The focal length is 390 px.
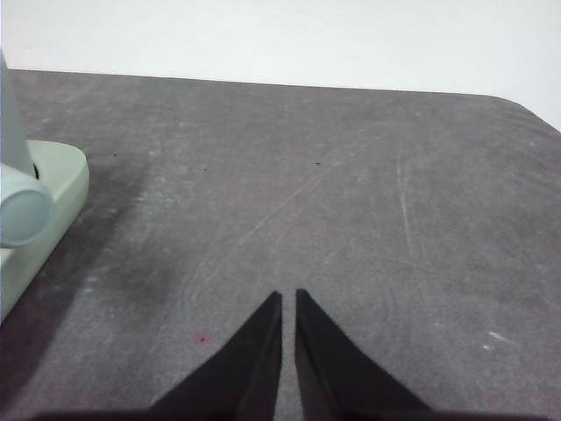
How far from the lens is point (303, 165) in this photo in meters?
0.45

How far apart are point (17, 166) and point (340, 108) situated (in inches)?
18.06

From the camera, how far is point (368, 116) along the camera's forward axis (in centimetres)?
59.1

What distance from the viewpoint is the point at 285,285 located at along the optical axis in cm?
29.0

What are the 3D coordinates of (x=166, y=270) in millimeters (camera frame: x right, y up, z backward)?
(-90, -46, -294)

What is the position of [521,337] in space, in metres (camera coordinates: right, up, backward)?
(0.157, -0.086, -0.266)

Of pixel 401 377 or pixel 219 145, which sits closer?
pixel 401 377

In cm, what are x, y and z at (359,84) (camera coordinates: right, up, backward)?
(12.7, 21.9, -69.5)

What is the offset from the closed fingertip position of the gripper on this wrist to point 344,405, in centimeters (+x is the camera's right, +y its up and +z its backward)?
(0.9, -0.4, 5.6)

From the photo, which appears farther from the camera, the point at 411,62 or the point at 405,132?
the point at 411,62

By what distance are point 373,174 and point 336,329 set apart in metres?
0.36

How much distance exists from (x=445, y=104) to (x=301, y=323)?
65.2 centimetres

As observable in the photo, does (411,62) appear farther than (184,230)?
Yes

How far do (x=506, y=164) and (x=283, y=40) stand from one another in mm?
391

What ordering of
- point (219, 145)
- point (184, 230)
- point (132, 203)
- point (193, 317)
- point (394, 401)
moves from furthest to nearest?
1. point (219, 145)
2. point (132, 203)
3. point (184, 230)
4. point (193, 317)
5. point (394, 401)

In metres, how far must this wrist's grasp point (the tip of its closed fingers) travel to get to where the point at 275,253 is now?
0.20

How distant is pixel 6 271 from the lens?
0.22m

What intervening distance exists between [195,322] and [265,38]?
53.1cm

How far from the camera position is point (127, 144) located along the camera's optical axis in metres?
0.46

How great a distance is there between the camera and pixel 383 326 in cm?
26.5

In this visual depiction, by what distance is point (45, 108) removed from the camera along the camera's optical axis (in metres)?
0.53

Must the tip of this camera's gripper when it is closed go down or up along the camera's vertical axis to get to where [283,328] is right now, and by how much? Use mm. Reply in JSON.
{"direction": "down", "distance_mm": 48}

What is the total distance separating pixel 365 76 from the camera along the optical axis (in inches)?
27.06

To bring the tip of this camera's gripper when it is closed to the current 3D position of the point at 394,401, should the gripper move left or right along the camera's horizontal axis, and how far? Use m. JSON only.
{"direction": "right", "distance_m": 0.017}

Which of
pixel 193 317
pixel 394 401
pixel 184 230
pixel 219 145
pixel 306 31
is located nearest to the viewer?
pixel 394 401

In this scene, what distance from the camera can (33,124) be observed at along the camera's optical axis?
48.2cm

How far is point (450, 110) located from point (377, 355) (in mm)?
509
